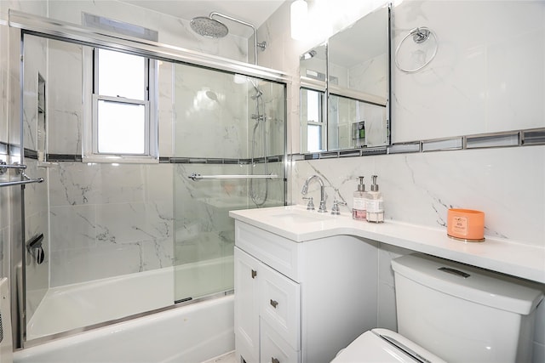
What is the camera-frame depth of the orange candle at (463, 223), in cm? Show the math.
Edges: (446, 224), (484, 224)
Actual span parallel to the image plane: about 12.9 cm
Apparent span = 484 - 446 = 38 px
Focal length: about 250 px
Distance = focal length * actual span / apparent span = 250 * 12.9 / 38 = 84.9 cm
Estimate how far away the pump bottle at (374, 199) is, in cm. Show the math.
Edges: (375, 175), (375, 222)
Actual span parallel to the image plane: about 22.5 cm
Apparent span = 222 - 175 = 47 px
Distance = focal length * actual span / apparent span = 250 * 22.5 / 47 = 119.7 cm
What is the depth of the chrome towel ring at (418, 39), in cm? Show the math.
Edges: (416, 27), (416, 72)
Actual span parallel to the image plane: about 19.4 cm
Apparent span = 72 - 27 = 45 px
Distance = focal length * actual span / apparent span = 250 * 19.4 / 45 = 107.8 cm
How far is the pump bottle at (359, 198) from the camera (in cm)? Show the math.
Edges: (359, 176), (359, 219)
Actual span parallel to the image plane: about 21.8 cm
Apparent span = 219 - 176 = 43 px
Distance = focal length * actual span / apparent span = 250 * 21.8 / 43 = 126.7 cm
